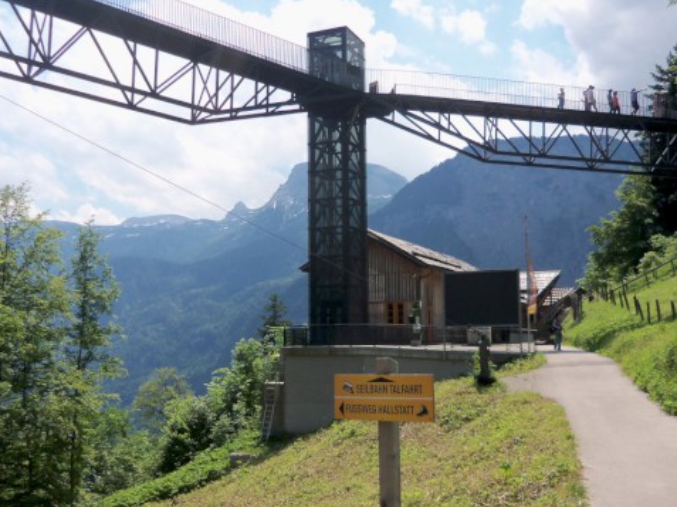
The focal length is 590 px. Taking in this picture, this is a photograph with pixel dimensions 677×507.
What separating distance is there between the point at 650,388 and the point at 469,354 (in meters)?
7.77

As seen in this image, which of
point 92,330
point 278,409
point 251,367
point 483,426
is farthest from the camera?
point 251,367

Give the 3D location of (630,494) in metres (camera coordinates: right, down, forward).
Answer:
(4.00, 3.30, 7.76)

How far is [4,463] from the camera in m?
26.6

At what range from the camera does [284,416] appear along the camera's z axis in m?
25.2

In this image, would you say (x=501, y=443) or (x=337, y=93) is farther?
(x=337, y=93)

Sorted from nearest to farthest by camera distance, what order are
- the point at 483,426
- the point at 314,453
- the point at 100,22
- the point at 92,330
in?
the point at 483,426 → the point at 314,453 → the point at 100,22 → the point at 92,330

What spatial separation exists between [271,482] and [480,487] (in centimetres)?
863

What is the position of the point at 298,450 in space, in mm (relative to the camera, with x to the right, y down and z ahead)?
(-1340, 6750, 20182)

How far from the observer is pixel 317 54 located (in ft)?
87.1

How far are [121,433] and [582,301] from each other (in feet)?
119

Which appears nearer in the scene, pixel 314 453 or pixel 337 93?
pixel 314 453

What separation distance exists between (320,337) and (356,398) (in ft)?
61.2

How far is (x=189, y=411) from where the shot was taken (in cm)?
3791

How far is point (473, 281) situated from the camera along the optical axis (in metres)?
24.7

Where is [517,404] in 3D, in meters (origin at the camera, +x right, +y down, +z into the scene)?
(4.55, 3.82, 14.70)

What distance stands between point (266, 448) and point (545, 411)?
45.6 feet

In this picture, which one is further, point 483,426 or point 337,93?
point 337,93

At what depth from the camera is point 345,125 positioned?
88.5 feet

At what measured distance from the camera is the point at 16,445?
85.4 ft

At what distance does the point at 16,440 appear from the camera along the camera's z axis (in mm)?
25571

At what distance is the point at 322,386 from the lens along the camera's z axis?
24.5 metres

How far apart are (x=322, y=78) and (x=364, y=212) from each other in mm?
6040
